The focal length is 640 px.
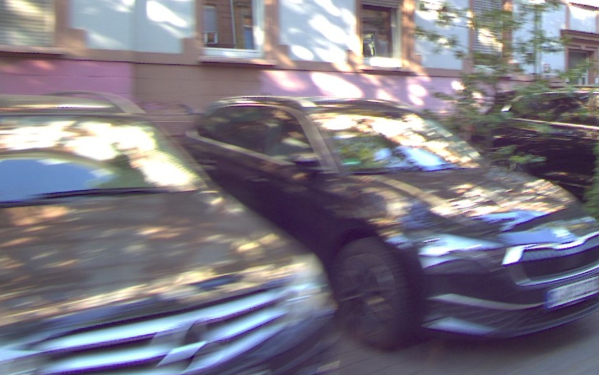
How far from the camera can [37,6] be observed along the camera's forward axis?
935 cm

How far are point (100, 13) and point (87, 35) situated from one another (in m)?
0.36

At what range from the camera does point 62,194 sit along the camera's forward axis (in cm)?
334

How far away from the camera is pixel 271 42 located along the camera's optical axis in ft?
37.1

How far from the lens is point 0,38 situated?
9.18 m

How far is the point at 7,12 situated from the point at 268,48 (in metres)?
4.01

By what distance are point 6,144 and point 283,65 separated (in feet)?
19.9

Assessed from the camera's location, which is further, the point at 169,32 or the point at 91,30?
the point at 169,32

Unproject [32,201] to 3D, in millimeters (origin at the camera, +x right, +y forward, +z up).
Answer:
(-1225, 3225, -48)

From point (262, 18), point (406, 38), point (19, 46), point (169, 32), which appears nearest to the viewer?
point (19, 46)

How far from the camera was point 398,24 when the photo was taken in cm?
1312

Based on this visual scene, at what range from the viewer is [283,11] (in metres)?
11.4

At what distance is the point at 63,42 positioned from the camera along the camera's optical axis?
9.38 meters

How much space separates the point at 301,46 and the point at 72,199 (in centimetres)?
886

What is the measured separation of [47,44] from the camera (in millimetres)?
9459

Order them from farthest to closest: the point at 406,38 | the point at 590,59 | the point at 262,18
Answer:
the point at 406,38, the point at 262,18, the point at 590,59

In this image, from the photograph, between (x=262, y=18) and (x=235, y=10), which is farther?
(x=235, y=10)

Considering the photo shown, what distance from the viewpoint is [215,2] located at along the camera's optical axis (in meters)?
15.2

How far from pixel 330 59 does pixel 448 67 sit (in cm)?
317

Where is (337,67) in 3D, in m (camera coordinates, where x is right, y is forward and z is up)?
(0.74, 12.08, 2.19)

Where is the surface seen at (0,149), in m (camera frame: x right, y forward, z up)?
(-2.57, 6.05, 0.34)

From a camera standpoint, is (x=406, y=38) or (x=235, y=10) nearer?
(x=406, y=38)

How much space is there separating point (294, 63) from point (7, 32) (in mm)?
4513
